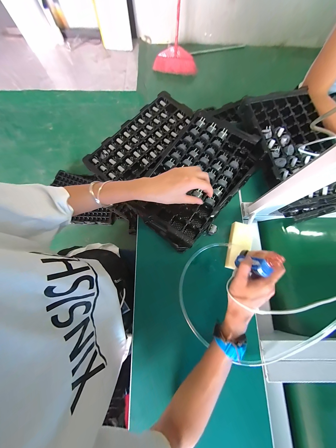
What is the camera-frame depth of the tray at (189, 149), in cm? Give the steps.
Opposite edges: (235, 127), (156, 231)
True size across the line of sight ~ 36.6 cm
Apparent size = sqrt((235 - 156)**2 + (231 - 127)**2) = 131 px
Focal length ~ 150 px
Depth = focal length * true size / apparent size = 150 * 36.6 / 131 = 41.9 cm
